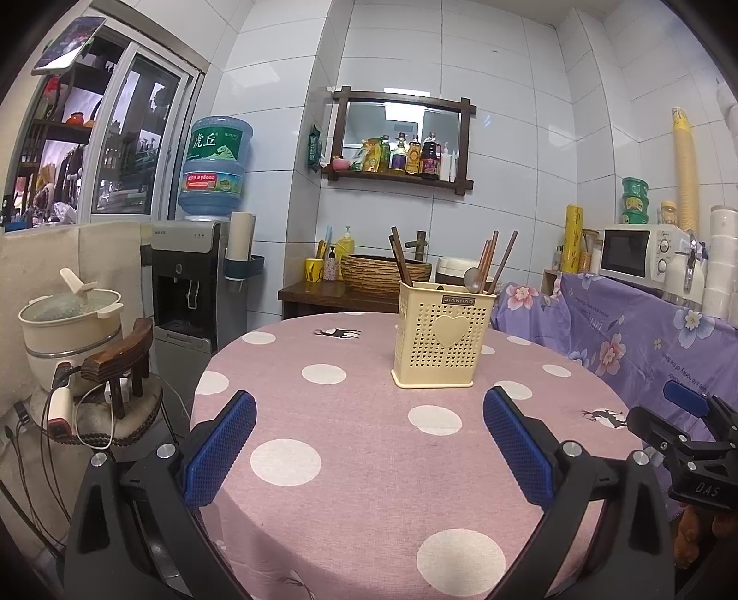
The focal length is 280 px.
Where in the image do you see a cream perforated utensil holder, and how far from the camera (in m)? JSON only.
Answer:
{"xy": [441, 335], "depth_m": 0.407}

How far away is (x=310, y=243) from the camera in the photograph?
4.527ft

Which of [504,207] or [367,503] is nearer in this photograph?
[367,503]

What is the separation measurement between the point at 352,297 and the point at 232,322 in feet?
1.616

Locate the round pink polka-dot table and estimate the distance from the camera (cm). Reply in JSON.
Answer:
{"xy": [351, 443], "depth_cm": 28.7}

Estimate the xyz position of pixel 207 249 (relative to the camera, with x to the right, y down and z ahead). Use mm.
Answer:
(-536, -200, 809)

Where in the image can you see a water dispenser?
[192,277]

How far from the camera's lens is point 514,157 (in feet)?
4.145

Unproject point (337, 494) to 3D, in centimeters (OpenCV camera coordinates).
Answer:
(-2.9, 16.4, 21.2)

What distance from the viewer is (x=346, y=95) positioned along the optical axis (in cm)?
123.2

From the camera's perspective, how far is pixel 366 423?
12.91 inches

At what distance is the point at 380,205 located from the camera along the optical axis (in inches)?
55.13

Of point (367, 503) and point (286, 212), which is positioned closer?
point (367, 503)

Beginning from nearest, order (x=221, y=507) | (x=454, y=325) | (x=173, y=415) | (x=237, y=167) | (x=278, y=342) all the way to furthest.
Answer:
(x=221, y=507) < (x=454, y=325) < (x=278, y=342) < (x=237, y=167) < (x=173, y=415)

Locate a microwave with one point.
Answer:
(639, 252)

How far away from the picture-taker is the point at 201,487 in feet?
0.196

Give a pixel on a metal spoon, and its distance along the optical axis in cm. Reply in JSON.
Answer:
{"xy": [472, 278], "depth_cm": 44.4}

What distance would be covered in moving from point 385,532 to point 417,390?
10.21 inches

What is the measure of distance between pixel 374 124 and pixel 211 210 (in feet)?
3.231

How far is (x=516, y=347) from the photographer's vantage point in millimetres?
659

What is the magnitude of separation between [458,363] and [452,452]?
0.172m

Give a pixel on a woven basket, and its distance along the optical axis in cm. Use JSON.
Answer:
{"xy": [385, 273], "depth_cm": 104.0}

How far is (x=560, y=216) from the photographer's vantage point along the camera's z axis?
1.311 metres
